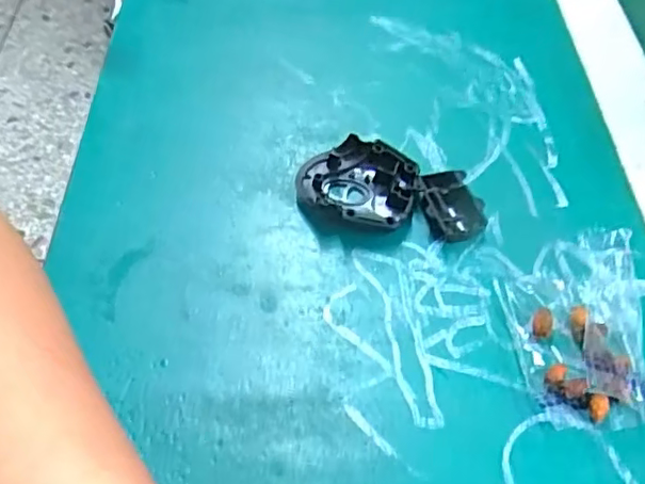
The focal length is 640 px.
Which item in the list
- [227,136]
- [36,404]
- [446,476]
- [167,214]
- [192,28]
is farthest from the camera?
[192,28]

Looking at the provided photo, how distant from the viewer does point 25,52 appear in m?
1.635

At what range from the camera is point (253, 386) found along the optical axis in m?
0.272

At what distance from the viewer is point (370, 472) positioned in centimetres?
25.1

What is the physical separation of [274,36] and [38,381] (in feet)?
0.988

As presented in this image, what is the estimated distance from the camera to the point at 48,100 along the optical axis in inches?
59.94

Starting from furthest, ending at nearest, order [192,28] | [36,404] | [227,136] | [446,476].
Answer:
[192,28] → [227,136] → [446,476] → [36,404]

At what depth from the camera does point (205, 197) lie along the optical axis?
336mm

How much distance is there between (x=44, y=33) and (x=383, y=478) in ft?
6.020

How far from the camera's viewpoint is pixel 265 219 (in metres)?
0.332

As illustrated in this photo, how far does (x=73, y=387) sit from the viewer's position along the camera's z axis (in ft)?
0.703

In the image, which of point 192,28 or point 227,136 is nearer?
point 227,136

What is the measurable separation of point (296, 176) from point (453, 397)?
5.58 inches

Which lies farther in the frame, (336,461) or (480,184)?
(480,184)

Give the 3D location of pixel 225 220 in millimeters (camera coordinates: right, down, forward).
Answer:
(-50, -11, 330)

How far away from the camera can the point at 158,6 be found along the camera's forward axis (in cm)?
46.8

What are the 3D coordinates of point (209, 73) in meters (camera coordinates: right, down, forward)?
(-0.072, -0.107, 0.406)

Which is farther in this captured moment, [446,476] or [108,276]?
[108,276]

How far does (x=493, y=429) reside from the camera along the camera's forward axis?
0.261 meters

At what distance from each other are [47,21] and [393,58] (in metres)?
1.647

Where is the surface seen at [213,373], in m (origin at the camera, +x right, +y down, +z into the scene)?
(-0.047, 0.057, 0.274)

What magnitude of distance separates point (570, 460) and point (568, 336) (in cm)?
5.8

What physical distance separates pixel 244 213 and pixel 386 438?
0.138 meters
